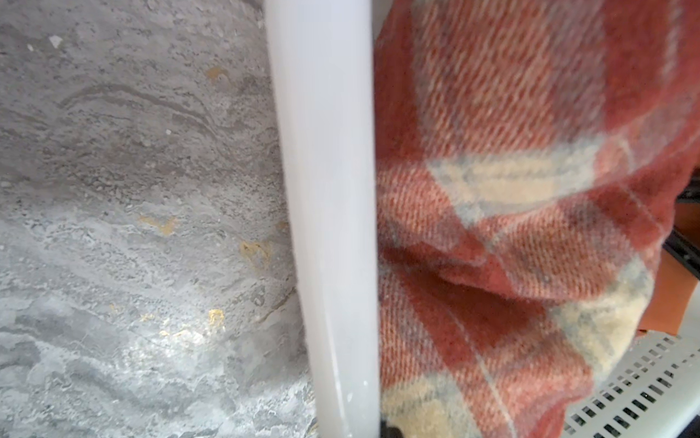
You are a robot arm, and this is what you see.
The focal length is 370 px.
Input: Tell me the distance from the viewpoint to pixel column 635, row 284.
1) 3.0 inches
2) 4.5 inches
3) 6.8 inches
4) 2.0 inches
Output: 2) 4.5 inches
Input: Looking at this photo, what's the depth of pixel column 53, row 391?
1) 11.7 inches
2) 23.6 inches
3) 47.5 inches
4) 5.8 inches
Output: 4) 5.8 inches
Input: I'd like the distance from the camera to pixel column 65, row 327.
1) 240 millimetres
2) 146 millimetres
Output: 2) 146 millimetres
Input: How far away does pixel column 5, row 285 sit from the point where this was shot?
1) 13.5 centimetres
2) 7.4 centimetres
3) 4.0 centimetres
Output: 1) 13.5 centimetres
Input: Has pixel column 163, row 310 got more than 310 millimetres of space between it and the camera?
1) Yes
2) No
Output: 2) No
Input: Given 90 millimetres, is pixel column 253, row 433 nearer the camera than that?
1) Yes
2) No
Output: 2) No
